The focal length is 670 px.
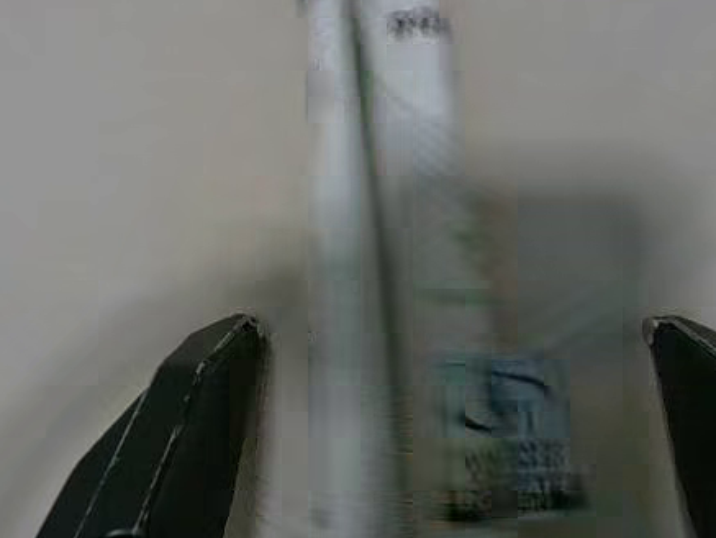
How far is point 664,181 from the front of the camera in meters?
0.111

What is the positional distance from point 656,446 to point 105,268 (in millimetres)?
99

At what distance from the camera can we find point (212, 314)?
0.120m

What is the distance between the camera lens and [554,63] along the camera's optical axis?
116 mm

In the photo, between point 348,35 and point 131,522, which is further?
point 348,35

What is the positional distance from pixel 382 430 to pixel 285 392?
24 mm

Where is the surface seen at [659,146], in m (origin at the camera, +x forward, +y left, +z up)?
(0.111, -0.052, 0.021)

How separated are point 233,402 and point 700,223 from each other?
0.081 meters

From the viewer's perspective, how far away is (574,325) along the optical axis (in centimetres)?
10.9

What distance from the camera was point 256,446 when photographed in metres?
0.106

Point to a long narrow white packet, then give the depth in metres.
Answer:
(398, 273), 0.094 metres

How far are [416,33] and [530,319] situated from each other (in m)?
0.050

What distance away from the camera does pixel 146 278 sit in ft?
0.404

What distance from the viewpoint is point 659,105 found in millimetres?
112

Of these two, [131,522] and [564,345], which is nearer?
[131,522]

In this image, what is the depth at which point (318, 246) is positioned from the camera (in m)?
0.099

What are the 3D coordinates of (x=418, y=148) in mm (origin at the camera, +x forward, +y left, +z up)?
(99, -9, 18)
